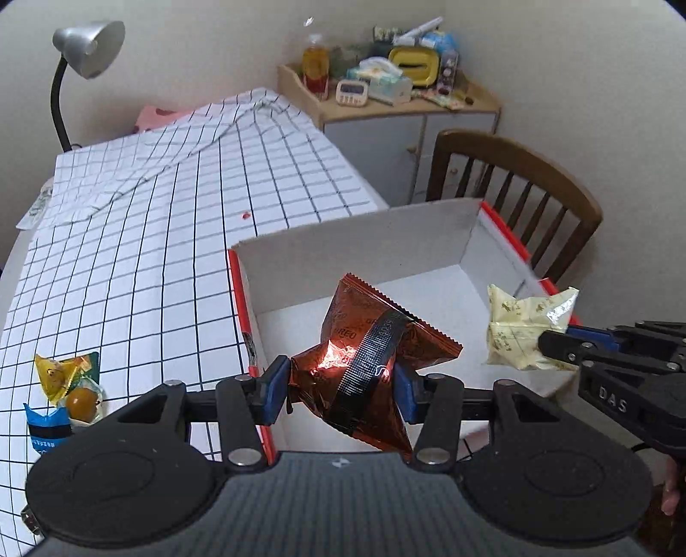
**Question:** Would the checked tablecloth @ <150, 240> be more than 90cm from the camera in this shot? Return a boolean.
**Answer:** false

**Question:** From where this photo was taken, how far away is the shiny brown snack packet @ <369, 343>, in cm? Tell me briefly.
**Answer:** Close to 13.9cm.

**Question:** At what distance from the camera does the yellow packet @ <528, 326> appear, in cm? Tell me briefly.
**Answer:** Around 19.9cm.

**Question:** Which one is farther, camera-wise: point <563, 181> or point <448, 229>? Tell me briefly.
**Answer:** Point <563, 181>.

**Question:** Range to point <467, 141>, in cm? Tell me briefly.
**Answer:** Looks like 66.1cm.

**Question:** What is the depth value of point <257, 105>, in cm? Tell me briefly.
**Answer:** Approximately 66.8cm.

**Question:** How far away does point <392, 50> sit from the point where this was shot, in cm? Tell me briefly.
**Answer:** 72.0cm.

